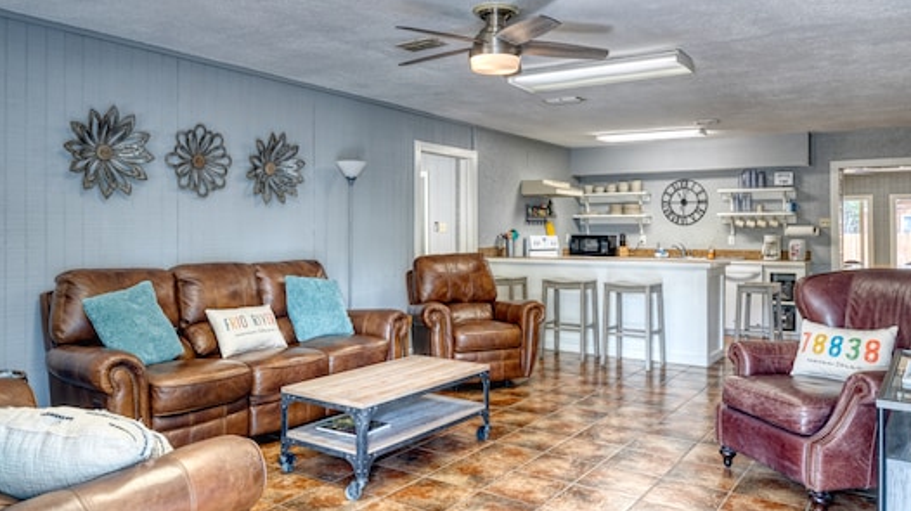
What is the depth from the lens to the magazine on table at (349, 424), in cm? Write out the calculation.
Opposite edges: (320, 423), (383, 431)
True size parallel to the image plane ~ 33.6 cm
Size in the image = sqrt((383 - 320)**2 + (431 - 423)**2) = 64 px
Focal length ~ 650 px
Depth = focal length * true size / size in the image = 650 * 33.6 / 64 = 341.2 cm
